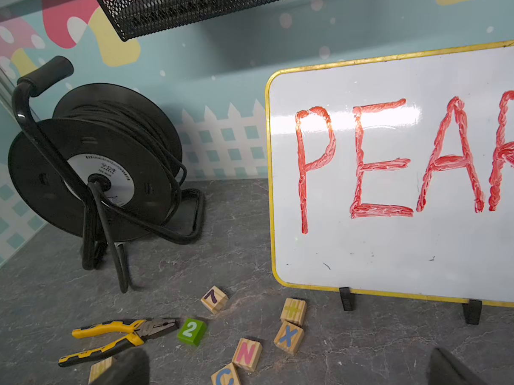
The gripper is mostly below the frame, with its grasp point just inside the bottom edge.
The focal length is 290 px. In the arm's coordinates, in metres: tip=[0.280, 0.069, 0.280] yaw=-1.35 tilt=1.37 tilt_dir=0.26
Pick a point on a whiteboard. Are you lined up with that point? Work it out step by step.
Whiteboard: at (452, 253)
Spot straight below the gripper: below the picture
Error right in the picture ≈ 0.166 m
Error up in the picture ≈ 0.204 m
Picture right, in the arm's axes = (cos(yaw), sin(yaw)) = (cos(-1.35), sin(-1.35)) = (0.219, -0.976)
Picture up, in the arm's axes = (-sin(yaw), cos(yaw)) = (0.976, 0.219)
Move = error right × picture right + error up × picture up = 0.166 × (0.219, -0.976) + 0.204 × (0.976, 0.219) = (0.235, -0.117) m
New position = tip + move = (0.280, 0.069) + (0.235, -0.117) = (0.515, -0.048) m
Length of the move = √(0.235² + (-0.117)²) = 0.263 m
Lined up (within 0.02 m)? 0.263 ≥ 0.02, so no
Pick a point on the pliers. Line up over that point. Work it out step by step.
Pliers: at (146, 329)
Spot straight below the gripper: below the picture
Error right in the picture ≈ -0.270 m
Error up in the picture ≈ 0.187 m
Picture right, in the arm's axes = (cos(yaw), sin(yaw)) = (cos(-1.35), sin(-1.35)) = (0.219, -0.976)
Picture up, in the arm's axes = (-sin(yaw), cos(yaw)) = (0.976, 0.219)
Move = error right × picture right + error up × picture up = -0.270 × (0.219, -0.976) + 0.187 × (0.976, 0.219) = (0.123, 0.304) m
New position = tip + move = (0.280, 0.069) + (0.123, 0.304) = (0.403, 0.373) m
Length of the move = √(0.123² + 0.304²) = 0.328 m
Lined up already (within 0.02 m)? 0.328 ≥ 0.02, so no
